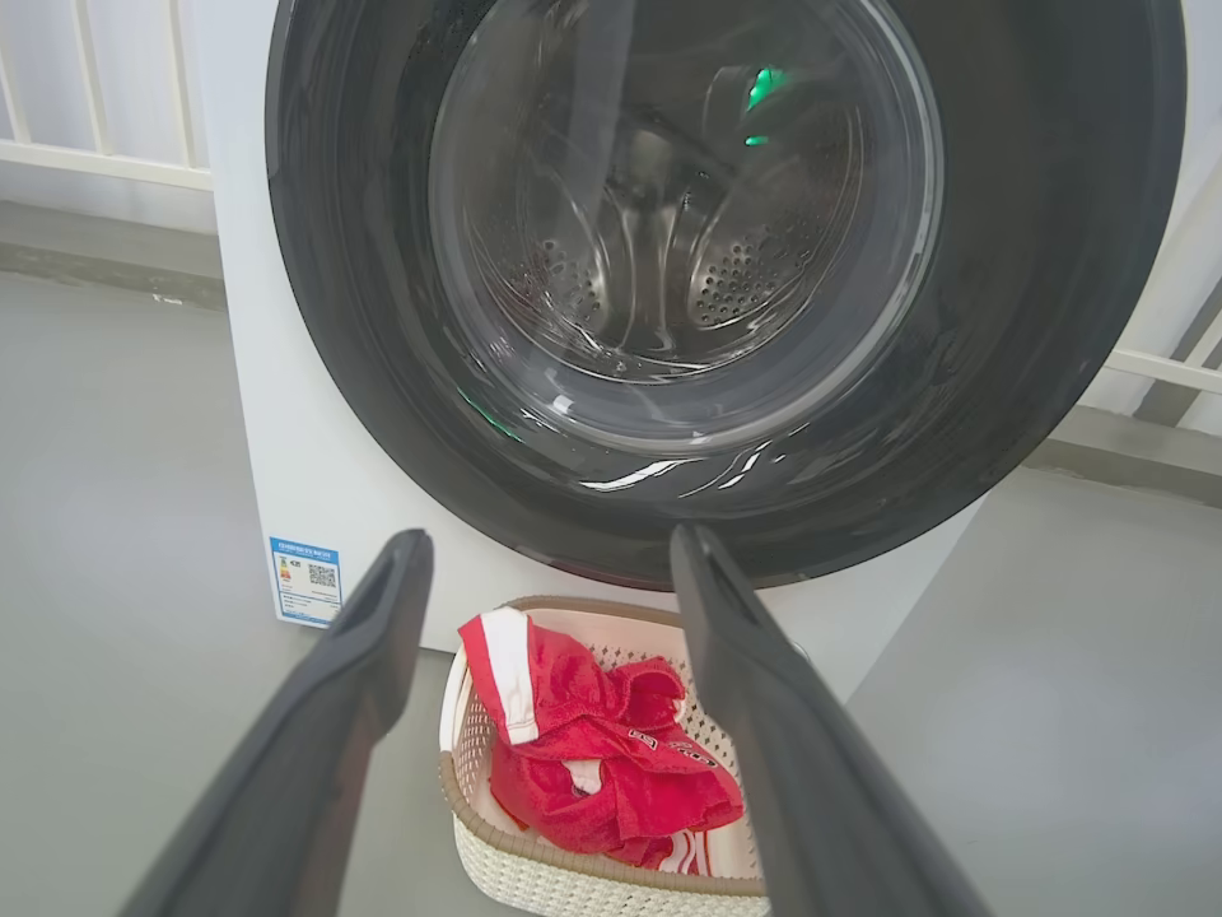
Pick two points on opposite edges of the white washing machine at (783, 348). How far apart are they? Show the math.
True span ≈ 58.6 cm
Endpoints: (236, 348), (1109, 348)
Apparent span = 1109 − 236 = 873 px
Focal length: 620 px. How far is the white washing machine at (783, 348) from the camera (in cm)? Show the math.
Distance = focal length × true span / apparent span = 620 × 58.6 / 873 = 41.6 cm
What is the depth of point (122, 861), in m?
0.489
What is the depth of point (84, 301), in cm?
132.3
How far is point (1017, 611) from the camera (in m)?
0.932
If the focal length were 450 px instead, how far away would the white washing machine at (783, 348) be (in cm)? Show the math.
Distance = focal length × true span / apparent span = 450 × 58.6 / 873 = 30.2 cm
